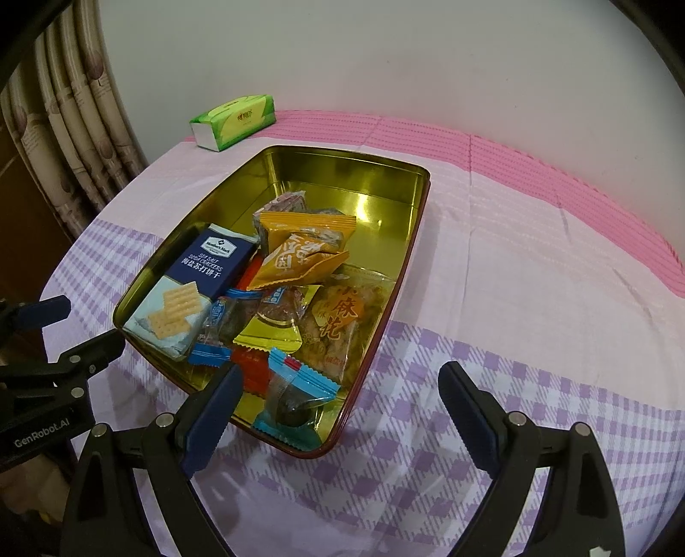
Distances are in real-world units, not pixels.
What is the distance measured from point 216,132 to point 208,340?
16.41 inches

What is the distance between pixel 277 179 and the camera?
12.96 inches

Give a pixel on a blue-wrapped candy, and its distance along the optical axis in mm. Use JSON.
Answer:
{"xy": [296, 396], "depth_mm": 132}

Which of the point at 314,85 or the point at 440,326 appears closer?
the point at 440,326

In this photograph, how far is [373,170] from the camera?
274mm

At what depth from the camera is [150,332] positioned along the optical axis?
0.150 meters

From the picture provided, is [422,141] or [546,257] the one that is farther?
[422,141]

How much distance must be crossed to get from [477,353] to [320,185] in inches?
10.42

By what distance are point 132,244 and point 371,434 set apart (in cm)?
38.1

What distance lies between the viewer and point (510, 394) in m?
0.171

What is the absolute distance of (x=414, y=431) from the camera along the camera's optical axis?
16.3 cm

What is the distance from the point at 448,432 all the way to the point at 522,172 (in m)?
0.437

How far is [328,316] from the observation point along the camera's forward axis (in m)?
0.172

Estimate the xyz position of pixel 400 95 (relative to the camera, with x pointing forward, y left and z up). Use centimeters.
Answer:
(40.6, -11.2, 38.5)

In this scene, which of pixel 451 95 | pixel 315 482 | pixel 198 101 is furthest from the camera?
pixel 198 101

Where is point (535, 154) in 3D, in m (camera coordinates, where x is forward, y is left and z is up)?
(0.374, -0.389, 0.276)

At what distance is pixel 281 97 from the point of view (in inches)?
18.86

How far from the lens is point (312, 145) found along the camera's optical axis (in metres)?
0.395
